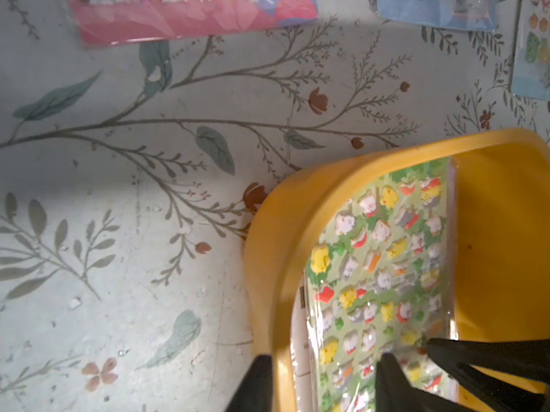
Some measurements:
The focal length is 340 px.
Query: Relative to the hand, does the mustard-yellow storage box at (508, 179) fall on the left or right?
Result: right
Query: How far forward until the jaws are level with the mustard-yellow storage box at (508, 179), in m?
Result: 0.096
